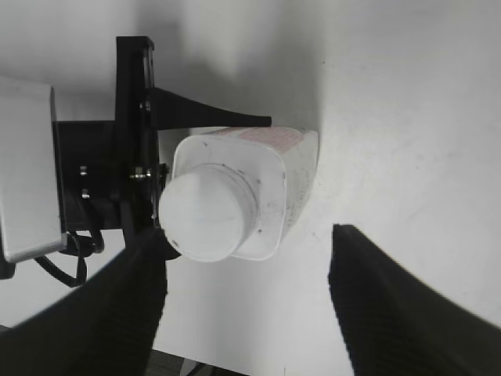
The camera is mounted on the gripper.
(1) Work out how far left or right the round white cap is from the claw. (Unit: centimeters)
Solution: left 1.4 cm
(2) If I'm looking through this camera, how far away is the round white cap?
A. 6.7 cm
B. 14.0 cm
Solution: B
